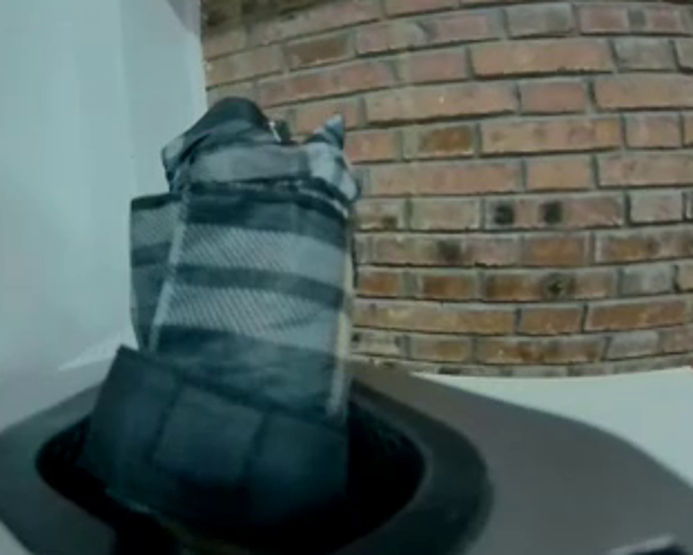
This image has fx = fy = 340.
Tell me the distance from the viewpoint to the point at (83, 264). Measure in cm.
Approximately 45.3 cm.
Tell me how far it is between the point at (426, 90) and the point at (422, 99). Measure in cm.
About 1.6 cm apart.
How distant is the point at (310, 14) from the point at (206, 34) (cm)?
Best guess: 22.3 cm.
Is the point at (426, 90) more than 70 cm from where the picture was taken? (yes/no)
no
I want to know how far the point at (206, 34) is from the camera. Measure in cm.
Approximately 50.8 cm.
